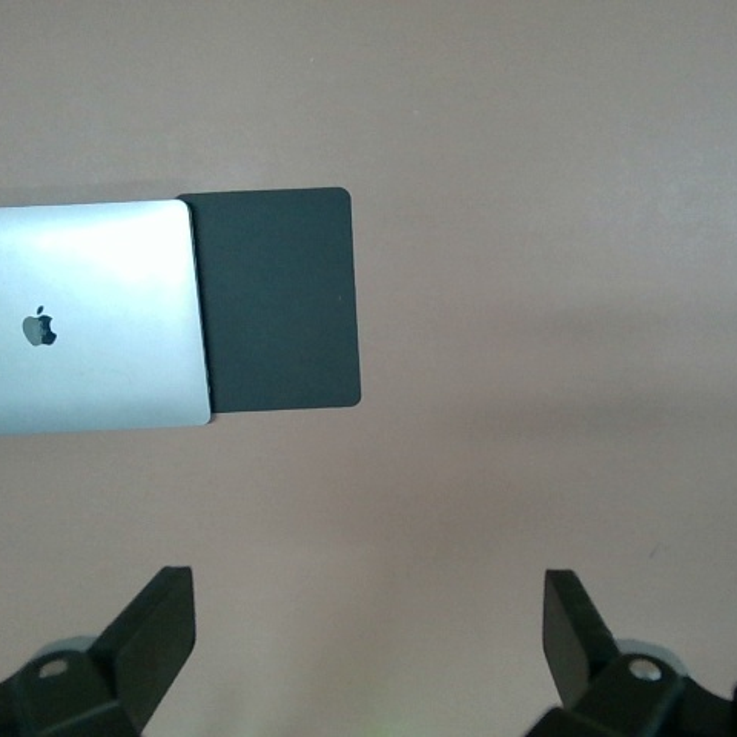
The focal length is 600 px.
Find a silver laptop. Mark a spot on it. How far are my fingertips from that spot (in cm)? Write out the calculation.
Where the fingertips would meet: at (368, 600), depth: about 16.4 cm
Silver laptop: at (54, 315), depth: about 54.8 cm
Ahead = object depth - fingertip depth = 54.8 - 16.4 = 38.4 cm
Right of the fingertips: about -31.6 cm
Down from the fingertips: about -11.8 cm
Straight-line distance = sqrt(ahead^2 + right^2 + down^2) = sqrt(38.4^2 + (-31.6)^2 + (-11.8)^2) = 51.1 cm
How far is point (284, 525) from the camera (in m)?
0.611
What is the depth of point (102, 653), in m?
0.114
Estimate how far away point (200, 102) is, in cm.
52.8
